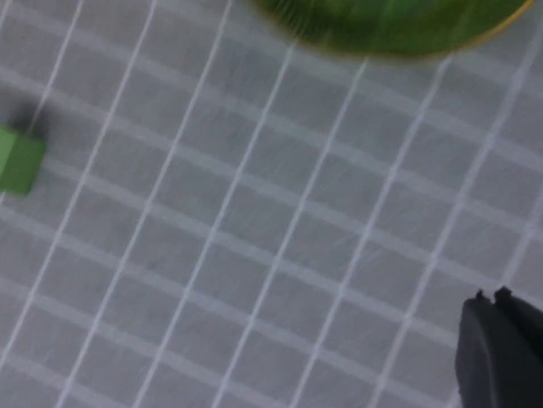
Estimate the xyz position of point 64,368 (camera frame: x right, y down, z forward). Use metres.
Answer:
(-0.137, 0.109, 0.345)

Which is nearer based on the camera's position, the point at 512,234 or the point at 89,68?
the point at 512,234

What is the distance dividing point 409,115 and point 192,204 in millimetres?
152

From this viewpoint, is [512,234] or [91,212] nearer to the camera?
[512,234]

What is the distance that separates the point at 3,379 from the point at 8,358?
14 millimetres

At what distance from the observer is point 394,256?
0.33m

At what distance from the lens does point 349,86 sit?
327 millimetres

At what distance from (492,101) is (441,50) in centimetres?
5.3

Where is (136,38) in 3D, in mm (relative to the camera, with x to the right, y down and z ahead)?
(-88, -108, 344)

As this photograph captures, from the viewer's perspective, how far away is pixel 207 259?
0.34m

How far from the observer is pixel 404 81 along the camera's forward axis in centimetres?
32.2

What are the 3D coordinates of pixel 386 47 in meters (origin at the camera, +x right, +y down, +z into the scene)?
(0.068, -0.093, 0.304)

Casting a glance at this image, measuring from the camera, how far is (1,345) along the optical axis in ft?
1.15

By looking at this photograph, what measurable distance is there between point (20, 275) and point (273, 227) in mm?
173

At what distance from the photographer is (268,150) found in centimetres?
33.6

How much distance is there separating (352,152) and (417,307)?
0.11 meters

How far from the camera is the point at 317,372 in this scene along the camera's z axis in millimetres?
329

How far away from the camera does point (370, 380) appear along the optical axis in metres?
0.33

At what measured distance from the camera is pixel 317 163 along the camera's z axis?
1.089ft

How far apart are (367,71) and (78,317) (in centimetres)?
24.8

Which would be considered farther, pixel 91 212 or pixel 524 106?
pixel 91 212
